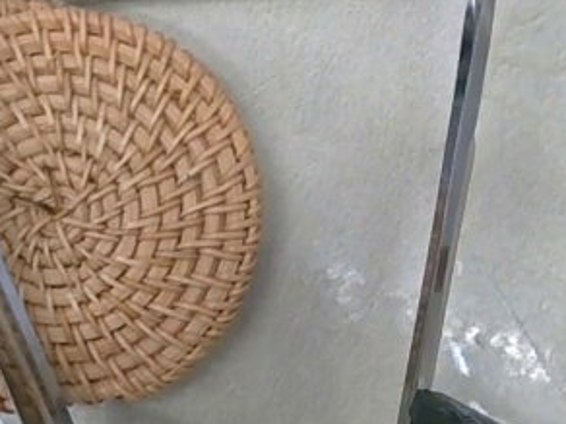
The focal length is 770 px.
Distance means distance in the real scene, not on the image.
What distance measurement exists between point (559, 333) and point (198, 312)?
0.091 meters

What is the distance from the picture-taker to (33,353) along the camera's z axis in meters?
0.179

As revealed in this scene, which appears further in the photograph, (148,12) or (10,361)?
(148,12)

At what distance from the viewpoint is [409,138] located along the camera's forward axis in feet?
0.654

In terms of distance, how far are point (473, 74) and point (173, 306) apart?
9.4cm

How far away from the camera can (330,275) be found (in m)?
0.196

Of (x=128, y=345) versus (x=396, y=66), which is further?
(x=396, y=66)

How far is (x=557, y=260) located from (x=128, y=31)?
0.395ft

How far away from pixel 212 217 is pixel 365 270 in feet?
0.137

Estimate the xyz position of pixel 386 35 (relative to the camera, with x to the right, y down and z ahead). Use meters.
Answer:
(0.025, -0.043, 0.201)

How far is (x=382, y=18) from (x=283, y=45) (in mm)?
25

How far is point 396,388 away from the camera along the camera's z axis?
0.194 meters

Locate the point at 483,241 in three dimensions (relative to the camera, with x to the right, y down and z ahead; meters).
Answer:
(0.050, 0.008, 0.198)

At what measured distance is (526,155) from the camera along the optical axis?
200mm

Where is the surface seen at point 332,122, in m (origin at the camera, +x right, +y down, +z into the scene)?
(0.012, -0.022, 0.199)

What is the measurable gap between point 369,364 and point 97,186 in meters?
0.081

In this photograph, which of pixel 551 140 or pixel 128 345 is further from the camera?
pixel 551 140

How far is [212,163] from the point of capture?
185 mm

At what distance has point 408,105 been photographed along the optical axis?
0.200 metres

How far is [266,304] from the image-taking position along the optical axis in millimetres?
195

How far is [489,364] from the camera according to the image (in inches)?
7.70
